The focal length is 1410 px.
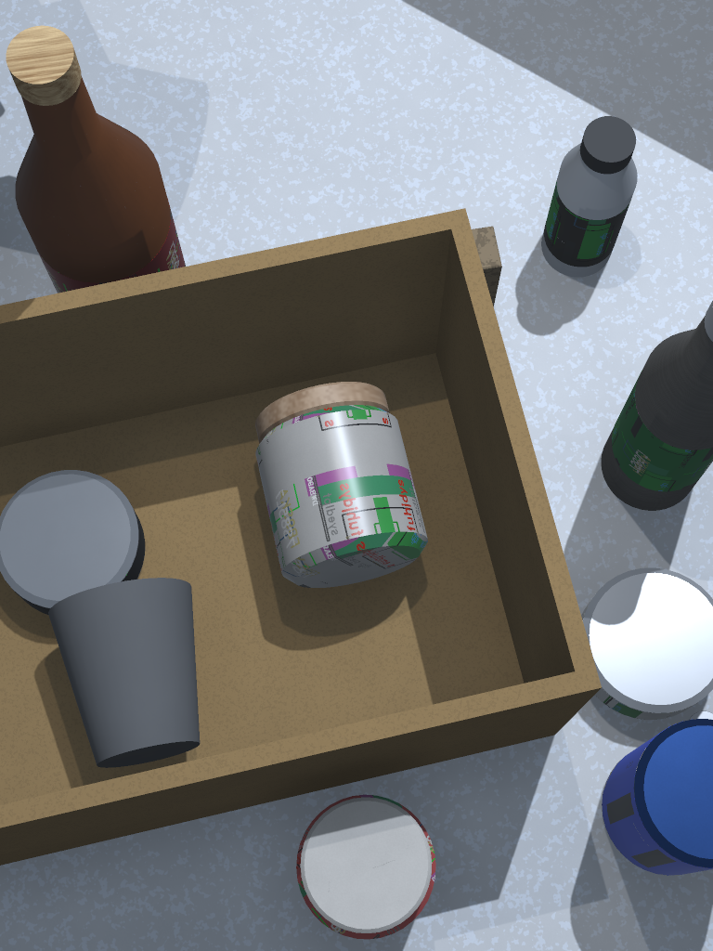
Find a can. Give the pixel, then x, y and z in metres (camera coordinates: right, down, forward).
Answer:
[651,643], at (0.169, 0.096, 0.808)

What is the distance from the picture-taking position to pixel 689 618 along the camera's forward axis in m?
0.81

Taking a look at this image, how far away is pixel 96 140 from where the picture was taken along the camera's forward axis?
67.5cm

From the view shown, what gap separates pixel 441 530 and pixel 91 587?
21.3 cm

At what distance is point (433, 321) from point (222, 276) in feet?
0.54

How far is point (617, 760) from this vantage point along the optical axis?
822mm

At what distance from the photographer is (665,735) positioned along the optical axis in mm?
719

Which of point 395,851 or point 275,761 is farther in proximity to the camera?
point 395,851

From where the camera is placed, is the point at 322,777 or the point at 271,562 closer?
the point at 322,777

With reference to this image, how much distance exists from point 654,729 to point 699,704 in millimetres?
31

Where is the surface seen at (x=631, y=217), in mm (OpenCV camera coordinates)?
(182, -170, 930)

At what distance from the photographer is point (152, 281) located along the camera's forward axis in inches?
28.76

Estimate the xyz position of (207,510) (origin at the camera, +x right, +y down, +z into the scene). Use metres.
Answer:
(-0.092, 0.021, 0.867)

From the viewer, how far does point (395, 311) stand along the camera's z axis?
32.40 inches

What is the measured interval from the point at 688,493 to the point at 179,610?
1.047 feet

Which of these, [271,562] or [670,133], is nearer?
[271,562]

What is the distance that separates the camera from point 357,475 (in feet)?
2.57

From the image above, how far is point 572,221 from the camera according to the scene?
2.801 ft
